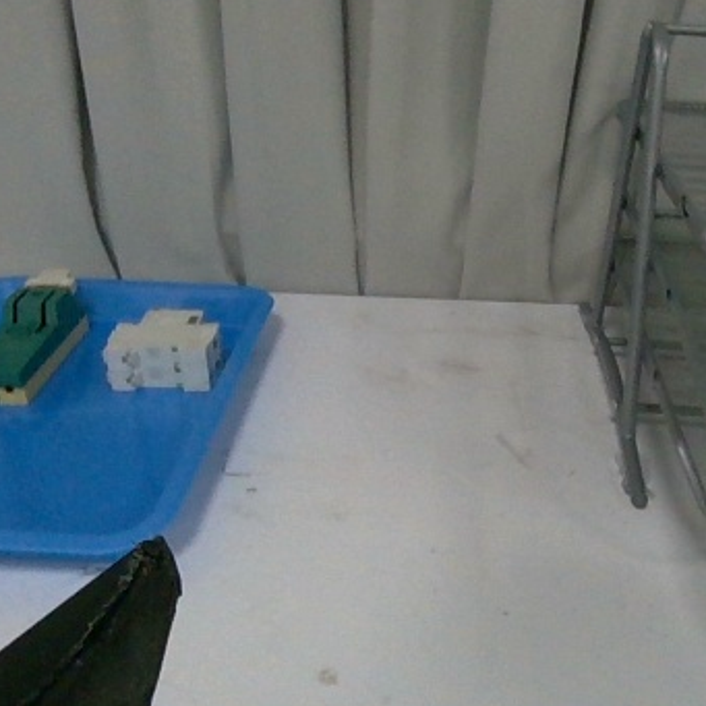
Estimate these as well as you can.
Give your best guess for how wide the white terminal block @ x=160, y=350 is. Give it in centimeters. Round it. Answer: 8 centimeters
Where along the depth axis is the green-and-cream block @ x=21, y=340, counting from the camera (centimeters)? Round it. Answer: 62 centimeters
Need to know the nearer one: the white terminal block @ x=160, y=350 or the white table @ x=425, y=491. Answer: the white table
